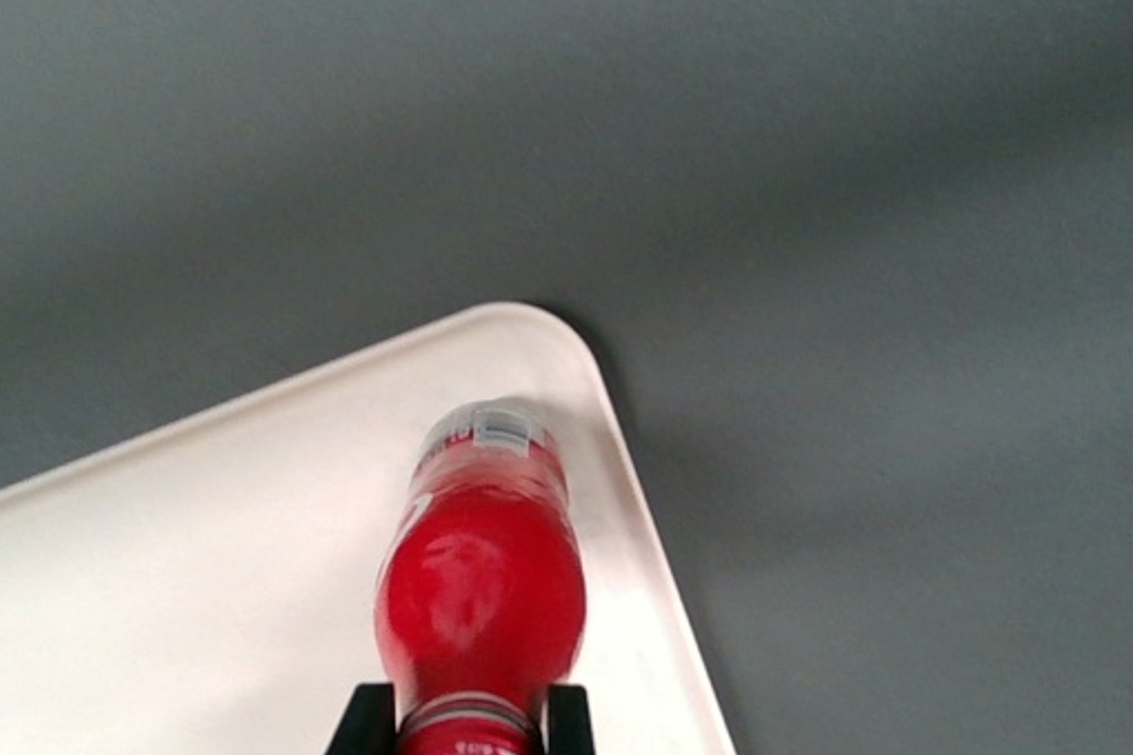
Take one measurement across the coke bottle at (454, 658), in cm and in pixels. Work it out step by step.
Real size ≈ 4.1 cm
Edge pixels: (383, 658), (576, 658)
Size in pixels = 576 − 383 = 193 px
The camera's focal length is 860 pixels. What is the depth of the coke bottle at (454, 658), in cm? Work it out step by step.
Distance = focal length × real size / size in pixels = 860 × 4.1 / 193 = 18.3 cm
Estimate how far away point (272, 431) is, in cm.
31.7
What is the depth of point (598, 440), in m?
0.31
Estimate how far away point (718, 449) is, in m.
0.30
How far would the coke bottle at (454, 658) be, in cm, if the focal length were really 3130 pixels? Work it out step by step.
Distance = focal length × real size / size in pixels = 3130 × 4.1 / 193 = 66.5 cm
